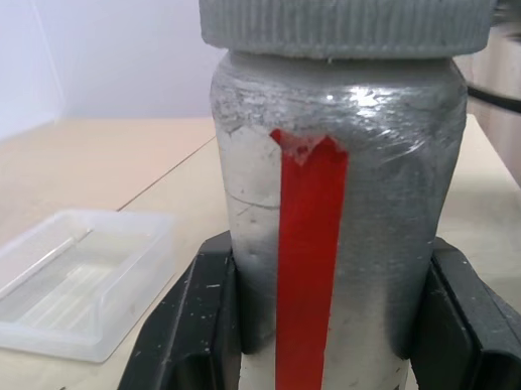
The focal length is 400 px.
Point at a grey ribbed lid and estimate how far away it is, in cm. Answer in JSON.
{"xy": [345, 17], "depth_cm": 5.4}
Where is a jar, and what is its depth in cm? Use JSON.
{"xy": [335, 275], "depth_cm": 6.6}
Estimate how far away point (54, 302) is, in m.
0.264
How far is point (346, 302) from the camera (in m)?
0.069
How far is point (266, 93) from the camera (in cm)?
6.0
